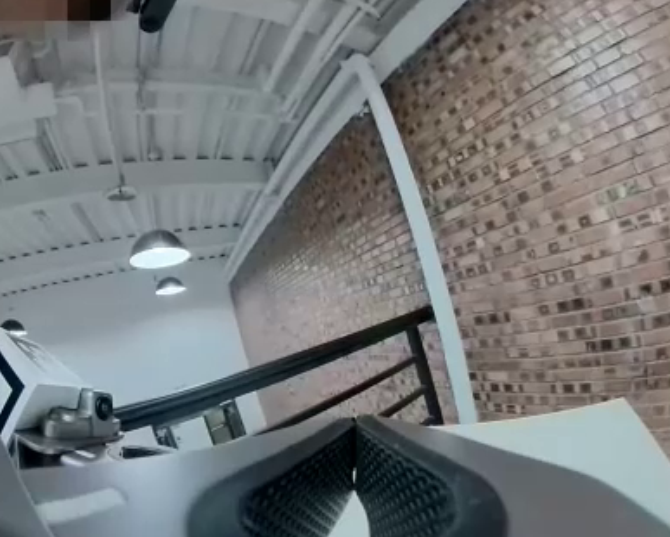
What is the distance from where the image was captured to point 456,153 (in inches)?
44.59

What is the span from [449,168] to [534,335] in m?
0.874

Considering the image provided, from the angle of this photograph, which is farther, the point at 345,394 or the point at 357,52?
the point at 357,52

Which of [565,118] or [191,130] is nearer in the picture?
[565,118]

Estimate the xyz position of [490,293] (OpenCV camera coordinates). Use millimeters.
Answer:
(717, 107, 1072)

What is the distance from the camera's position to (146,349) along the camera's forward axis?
4264mm

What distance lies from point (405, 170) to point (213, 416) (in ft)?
20.173

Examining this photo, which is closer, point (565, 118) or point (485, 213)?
point (565, 118)

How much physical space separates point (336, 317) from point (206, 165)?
2.045 m

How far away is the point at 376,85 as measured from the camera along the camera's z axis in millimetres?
1322

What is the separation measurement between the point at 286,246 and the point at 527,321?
95.03 inches

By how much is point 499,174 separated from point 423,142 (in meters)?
0.468

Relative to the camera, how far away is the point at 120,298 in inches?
165.22

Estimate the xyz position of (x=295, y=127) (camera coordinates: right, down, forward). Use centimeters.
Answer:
(-41.3, -141.5, 247.5)

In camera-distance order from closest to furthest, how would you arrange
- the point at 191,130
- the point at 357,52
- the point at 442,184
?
the point at 442,184 → the point at 357,52 → the point at 191,130

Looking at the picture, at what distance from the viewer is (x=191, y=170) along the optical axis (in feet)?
7.979

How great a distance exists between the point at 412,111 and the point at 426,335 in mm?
1274

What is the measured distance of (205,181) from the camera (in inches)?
98.44

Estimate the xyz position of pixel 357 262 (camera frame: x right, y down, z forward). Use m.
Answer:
(0.161, -0.045, 1.873)

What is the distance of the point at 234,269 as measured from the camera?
190.03 inches

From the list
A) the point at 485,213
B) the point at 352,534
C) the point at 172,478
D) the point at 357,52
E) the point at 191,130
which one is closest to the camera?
the point at 172,478

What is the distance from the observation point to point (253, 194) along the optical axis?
3.636 meters

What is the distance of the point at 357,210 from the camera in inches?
70.86
